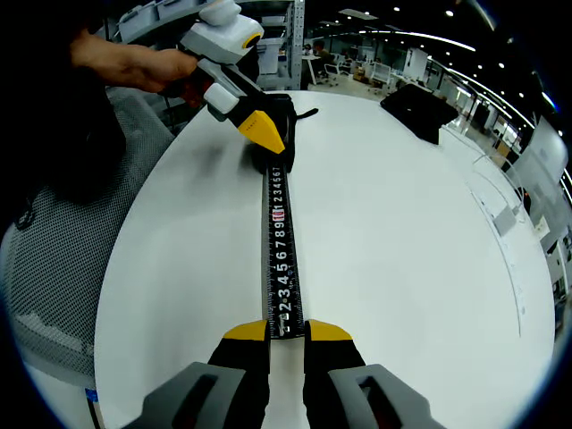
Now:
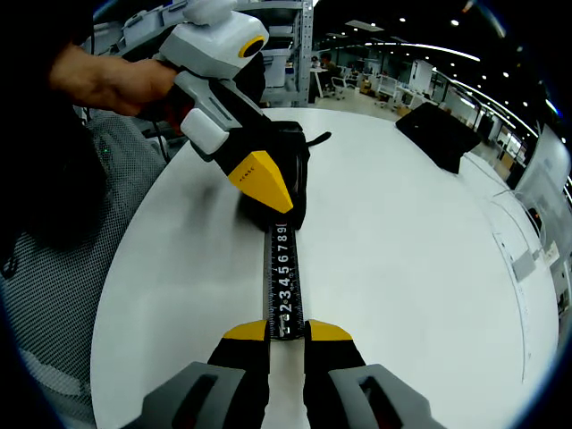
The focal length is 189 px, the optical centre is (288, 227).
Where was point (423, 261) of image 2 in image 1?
[397, 200]
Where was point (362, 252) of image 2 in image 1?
[342, 188]
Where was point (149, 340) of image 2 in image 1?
[162, 262]
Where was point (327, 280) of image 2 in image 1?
[314, 204]
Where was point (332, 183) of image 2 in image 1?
[318, 143]
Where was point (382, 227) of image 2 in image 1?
[359, 173]
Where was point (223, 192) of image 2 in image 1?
[229, 151]
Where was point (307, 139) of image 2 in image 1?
[297, 113]
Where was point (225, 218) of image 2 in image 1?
[231, 167]
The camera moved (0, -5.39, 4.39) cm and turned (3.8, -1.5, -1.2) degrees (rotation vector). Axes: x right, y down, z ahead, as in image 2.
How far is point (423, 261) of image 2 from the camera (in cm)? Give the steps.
Match in image 1: (397, 200)
Lens distortion: too large to triangulate
Depth by eye ≈ 16.3 cm
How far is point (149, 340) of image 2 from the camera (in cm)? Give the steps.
Match in image 1: (162, 262)
Lens distortion: too large to triangulate
Depth by eye ≈ 10.5 cm
